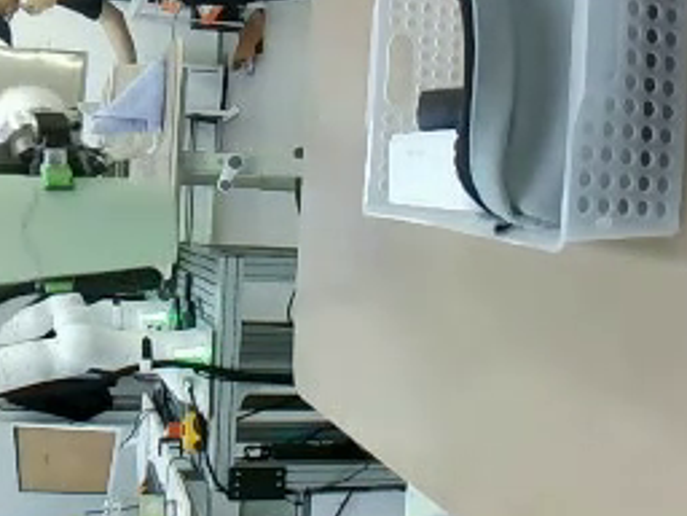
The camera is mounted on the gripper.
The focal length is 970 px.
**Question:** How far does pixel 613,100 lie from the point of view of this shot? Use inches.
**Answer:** It's about 17.3 inches away.

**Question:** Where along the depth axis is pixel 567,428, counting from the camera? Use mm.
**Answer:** Maybe 560 millimetres.

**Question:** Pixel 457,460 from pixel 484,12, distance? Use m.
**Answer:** Looks like 0.372 metres.

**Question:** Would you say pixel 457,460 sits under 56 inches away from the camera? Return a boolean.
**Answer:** true

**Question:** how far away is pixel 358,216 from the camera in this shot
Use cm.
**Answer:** Somewhere near 95.6 centimetres.

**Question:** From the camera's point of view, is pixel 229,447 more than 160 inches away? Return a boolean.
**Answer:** false

